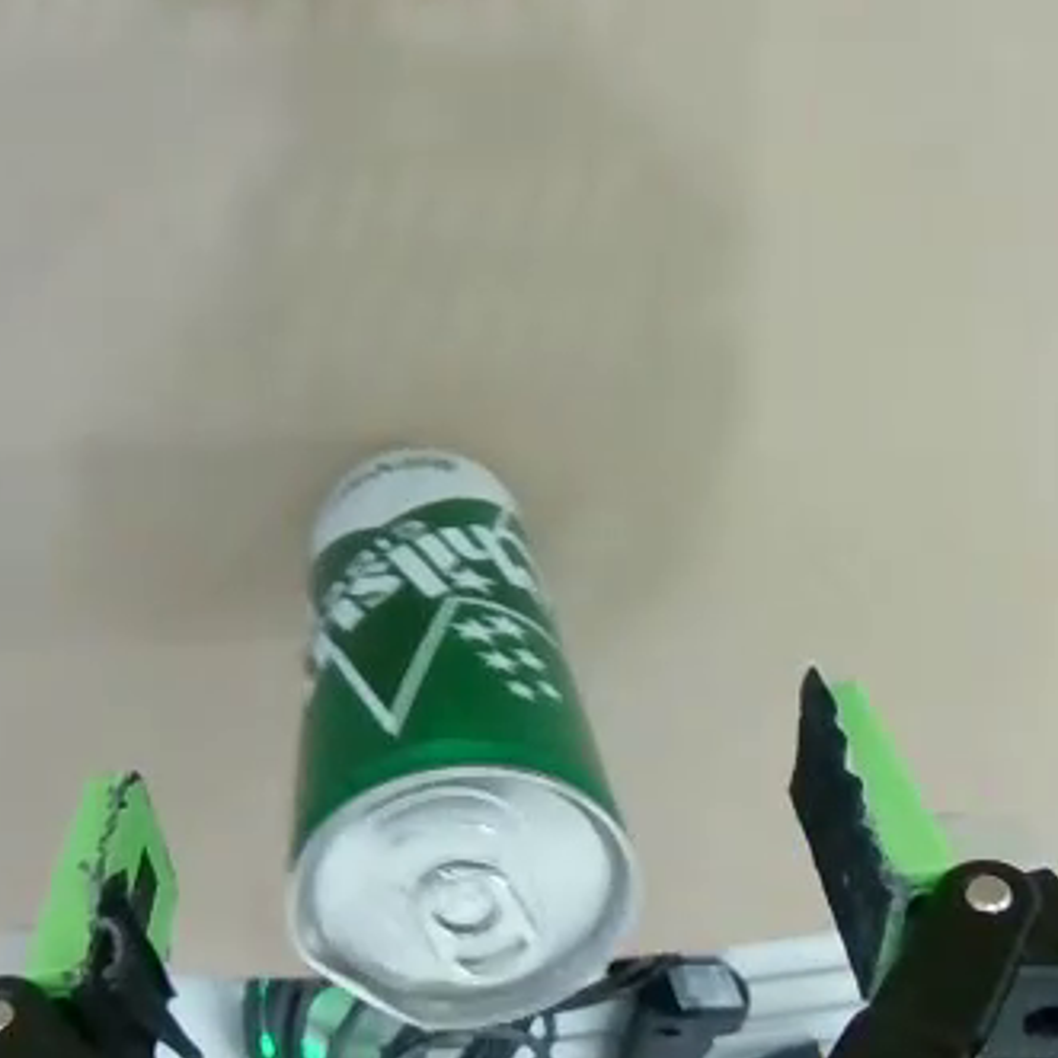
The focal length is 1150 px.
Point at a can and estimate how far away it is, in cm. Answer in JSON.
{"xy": [461, 880], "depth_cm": 16.4}
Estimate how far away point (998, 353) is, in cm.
28.1
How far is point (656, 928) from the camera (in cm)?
34.5
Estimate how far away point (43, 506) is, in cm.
28.2
